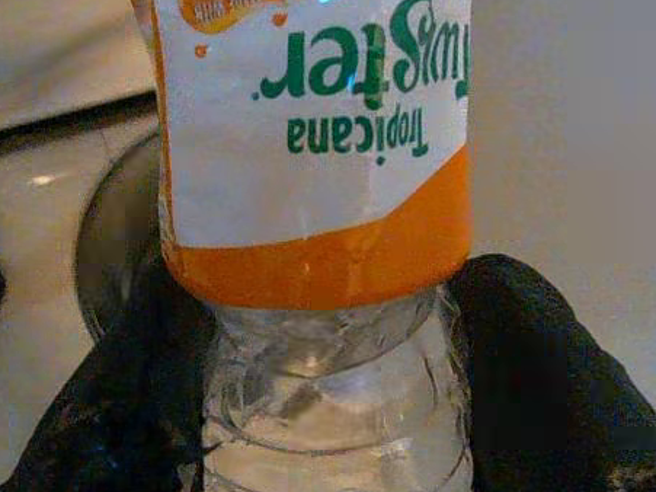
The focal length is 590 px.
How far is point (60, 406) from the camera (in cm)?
6.3
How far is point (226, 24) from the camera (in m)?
0.061
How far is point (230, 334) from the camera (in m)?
0.076
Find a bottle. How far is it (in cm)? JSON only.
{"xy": [303, 15], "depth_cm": 6.0}
